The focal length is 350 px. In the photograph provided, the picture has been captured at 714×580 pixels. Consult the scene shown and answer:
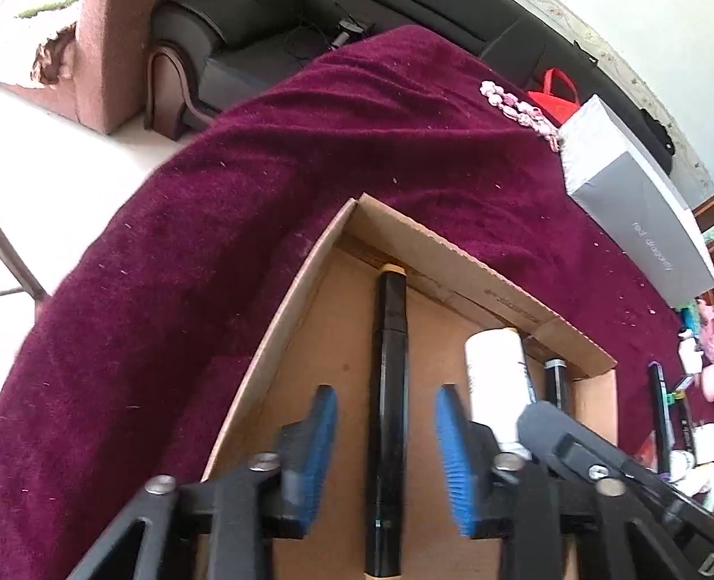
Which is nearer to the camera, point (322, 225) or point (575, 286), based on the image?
point (322, 225)

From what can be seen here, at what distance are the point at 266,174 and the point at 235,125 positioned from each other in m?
0.039

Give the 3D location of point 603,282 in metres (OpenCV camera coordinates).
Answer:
(0.248, -0.011, 0.291)

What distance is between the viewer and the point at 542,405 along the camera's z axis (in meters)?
0.104

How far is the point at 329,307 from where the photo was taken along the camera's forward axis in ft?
0.515

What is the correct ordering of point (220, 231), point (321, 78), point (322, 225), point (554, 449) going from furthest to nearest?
point (321, 78) → point (322, 225) → point (220, 231) → point (554, 449)

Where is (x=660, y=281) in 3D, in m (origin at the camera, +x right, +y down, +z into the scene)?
(0.418, -0.019, 0.350)

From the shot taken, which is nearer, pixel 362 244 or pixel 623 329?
pixel 362 244

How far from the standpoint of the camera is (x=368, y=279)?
171 millimetres

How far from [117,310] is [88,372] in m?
0.027

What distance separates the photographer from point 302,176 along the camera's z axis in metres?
0.180

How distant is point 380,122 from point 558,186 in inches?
8.94

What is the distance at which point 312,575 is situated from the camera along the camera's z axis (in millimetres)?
100

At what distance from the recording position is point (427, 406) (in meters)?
0.153

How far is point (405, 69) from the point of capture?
299 millimetres

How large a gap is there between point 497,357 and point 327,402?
92mm

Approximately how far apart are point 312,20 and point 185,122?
568 mm

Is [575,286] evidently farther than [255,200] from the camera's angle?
Yes

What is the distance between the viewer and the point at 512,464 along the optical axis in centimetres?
6.9

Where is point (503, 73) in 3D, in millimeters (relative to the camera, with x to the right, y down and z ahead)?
(492, -770, 972)

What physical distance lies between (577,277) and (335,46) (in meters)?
1.039

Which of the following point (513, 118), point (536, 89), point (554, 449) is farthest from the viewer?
point (536, 89)

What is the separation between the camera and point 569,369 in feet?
0.640
